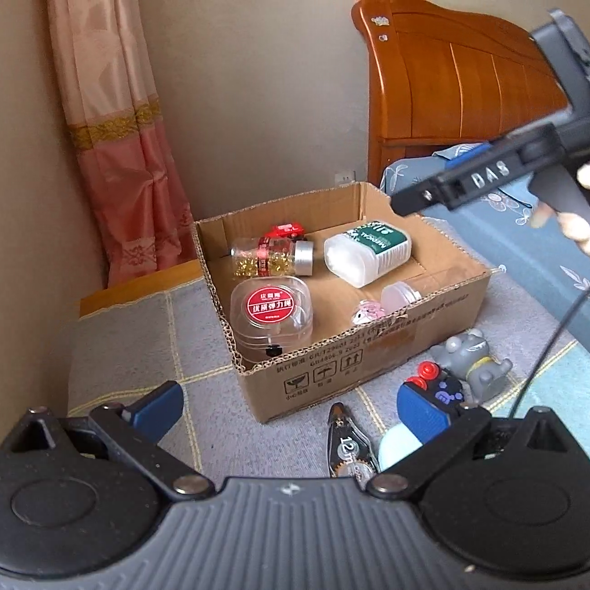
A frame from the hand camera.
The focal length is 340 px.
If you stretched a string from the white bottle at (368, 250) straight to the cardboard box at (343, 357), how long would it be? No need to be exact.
0.14m
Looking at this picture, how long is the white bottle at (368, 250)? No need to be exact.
0.10m
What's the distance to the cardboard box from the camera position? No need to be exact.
0.26m
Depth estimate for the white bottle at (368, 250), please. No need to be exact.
0.35m
